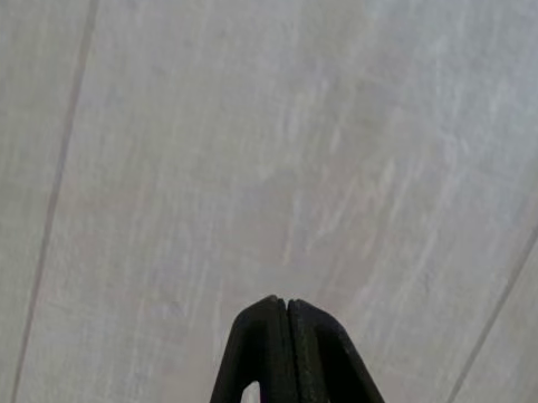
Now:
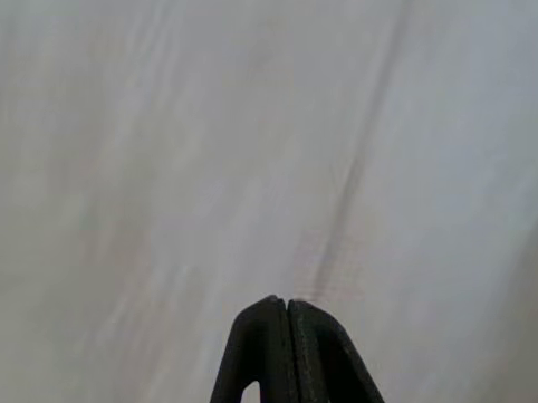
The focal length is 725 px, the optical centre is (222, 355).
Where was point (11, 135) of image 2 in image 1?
[260, 19]
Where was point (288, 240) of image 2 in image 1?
[527, 154]
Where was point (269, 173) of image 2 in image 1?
[521, 79]
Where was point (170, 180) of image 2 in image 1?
[415, 79]
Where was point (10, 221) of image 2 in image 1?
[243, 112]
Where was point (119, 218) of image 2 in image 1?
[356, 116]
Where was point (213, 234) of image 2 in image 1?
[450, 142]
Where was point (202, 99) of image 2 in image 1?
out of view
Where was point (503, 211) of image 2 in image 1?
out of view
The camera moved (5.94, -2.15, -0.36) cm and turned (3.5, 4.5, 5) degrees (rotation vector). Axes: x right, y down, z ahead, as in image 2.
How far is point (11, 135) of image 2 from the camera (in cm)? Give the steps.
Same point in image 1: (260, 19)
Lens distortion: small
With the camera's turn undone = (260, 19) rotated by (-3.5, -4.5, -5) degrees = (176, 72)
Shift in x = 176 − 11 = 165 px
Pixels from centre = 176 − 222 = -46 px
Depth = (focal length × move right − pixels from centre × move ahead) ÷ shift = (725 × 5.94 − (-46) × (-0.36)) ÷ 165 = (4306.5 − 16.56) ÷ 165 = 4289.94 ÷ 165 = 26.0 cm
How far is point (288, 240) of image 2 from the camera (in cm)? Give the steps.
Same point in image 1: (527, 154)
Lens distortion: small
With the camera's turn undone = (527, 154) rotated by (-3.5, -4.5, -5) degrees = (442, 184)
Shift in x = 442 − 288 = 154 px
Pixels from centre = 442 − 222 = 220 px
Depth = (focal length × move right − pixels from centre × move ahead) ÷ shift = (725 × 5.94 − 220 × (-0.36)) ÷ 154 = (4306.5 − (-79.2)) ÷ 154 = 4385.7 ÷ 154 = 28.5 cm
